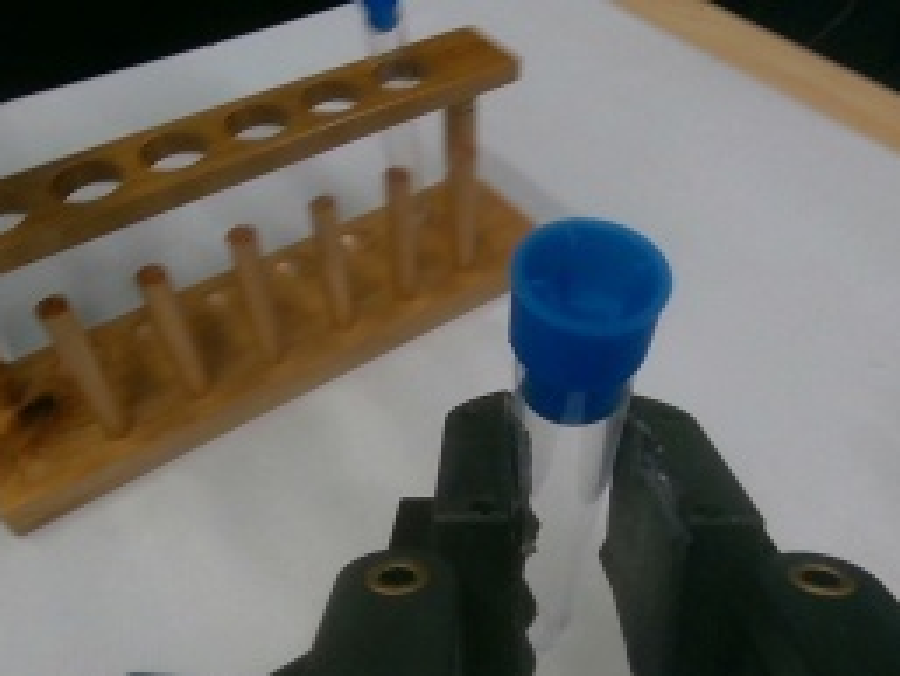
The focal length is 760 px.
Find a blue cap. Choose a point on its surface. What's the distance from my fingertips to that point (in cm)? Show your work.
Where the fingertips would meet: at (549, 463), depth: about 11.2 cm
Blue cap: at (590, 271), depth: about 6.6 cm
Ahead = object depth - fingertip depth = 6.6 - 11.2 = -4.6 cm
Right of the fingertips: about 0.0 cm
Down from the fingertips: about -1.9 cm
Total distance = sqrt(ahead^2 + right^2 + down^2) = sqrt((-4.6)^2 + 0.0^2 + (-1.9)^2) = 5.0 cm
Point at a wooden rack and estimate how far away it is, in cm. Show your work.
Location: (141, 383)
Edge pixels: (157, 126), (253, 415)
Apparent size = sqrt((253 - 157)^2 + (415 - 126)^2) = 305 px
Physical size: about 10.5 cm
Distance = focal length * physical size / apparent size = 760 * 10.5 / 305 = 26.2 cm
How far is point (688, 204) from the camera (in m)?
0.382
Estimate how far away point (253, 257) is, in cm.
24.8
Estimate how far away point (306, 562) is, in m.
0.254
